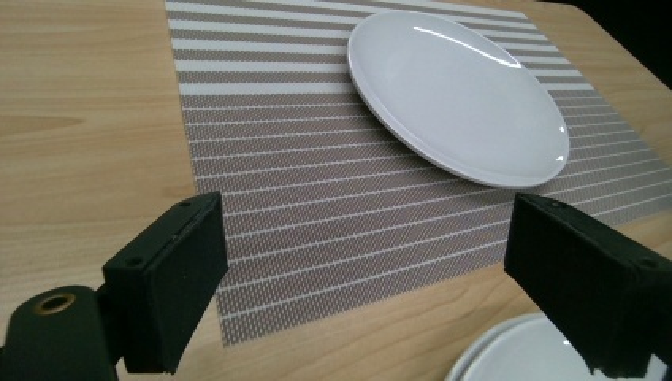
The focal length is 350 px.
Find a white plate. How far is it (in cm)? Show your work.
Pixel: (455, 96)
Opposite edges: (354, 30), (561, 168)
Size in pixels = √((561 - 354)² + (168 - 30)²) = 249 px
Real size ≈ 19.6 cm
Depth = focal length × real size / size in pixels = 350 × 19.6 / 249 = 27.6 cm
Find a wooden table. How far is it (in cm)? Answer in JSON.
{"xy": [72, 119], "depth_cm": 18.4}
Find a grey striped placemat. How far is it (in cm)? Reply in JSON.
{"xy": [317, 191], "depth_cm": 20.7}
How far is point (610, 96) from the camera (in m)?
0.407
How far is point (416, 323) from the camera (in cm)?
18.2
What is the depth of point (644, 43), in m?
0.551
